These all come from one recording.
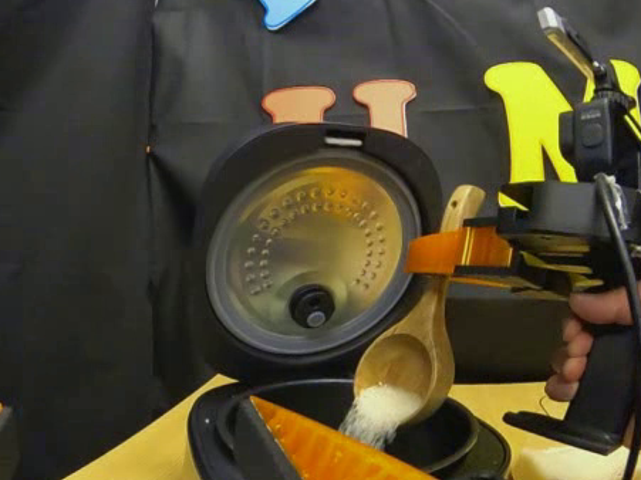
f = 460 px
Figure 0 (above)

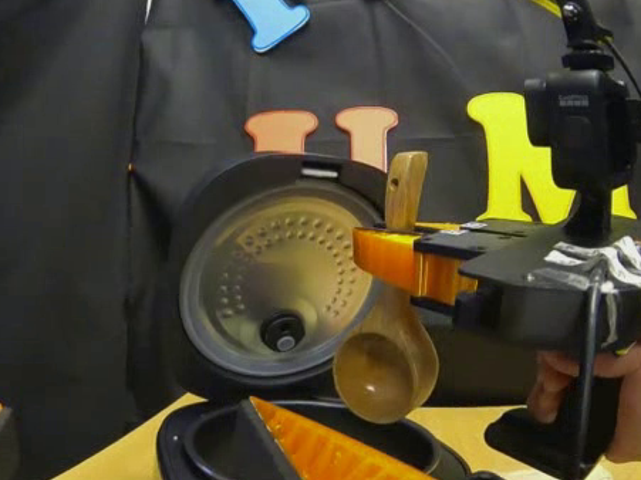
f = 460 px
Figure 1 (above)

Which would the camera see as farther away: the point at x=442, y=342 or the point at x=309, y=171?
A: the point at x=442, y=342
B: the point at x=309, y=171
A: the point at x=442, y=342
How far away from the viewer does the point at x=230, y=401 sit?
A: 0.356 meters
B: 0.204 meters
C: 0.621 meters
A: 0.356 meters
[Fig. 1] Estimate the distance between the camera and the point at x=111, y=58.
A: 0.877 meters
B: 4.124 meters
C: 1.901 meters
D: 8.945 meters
A: 0.877 meters
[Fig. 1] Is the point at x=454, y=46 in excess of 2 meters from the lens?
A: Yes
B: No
B: No
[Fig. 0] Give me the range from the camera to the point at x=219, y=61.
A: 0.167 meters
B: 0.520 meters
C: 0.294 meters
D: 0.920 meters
D: 0.920 meters
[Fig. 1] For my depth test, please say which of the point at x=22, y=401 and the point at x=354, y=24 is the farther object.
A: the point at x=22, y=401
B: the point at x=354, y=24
B: the point at x=354, y=24
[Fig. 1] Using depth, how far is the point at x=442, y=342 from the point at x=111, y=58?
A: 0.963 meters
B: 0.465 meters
A: 0.963 meters
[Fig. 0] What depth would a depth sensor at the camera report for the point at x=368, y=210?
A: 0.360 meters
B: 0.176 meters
A: 0.360 meters
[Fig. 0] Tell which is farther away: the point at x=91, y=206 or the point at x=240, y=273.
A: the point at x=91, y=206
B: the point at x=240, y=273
A: the point at x=91, y=206
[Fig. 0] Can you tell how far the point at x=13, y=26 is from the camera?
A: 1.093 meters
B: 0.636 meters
B: 0.636 meters
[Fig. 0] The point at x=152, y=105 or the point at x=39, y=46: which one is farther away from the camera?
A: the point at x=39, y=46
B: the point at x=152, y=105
B: the point at x=152, y=105
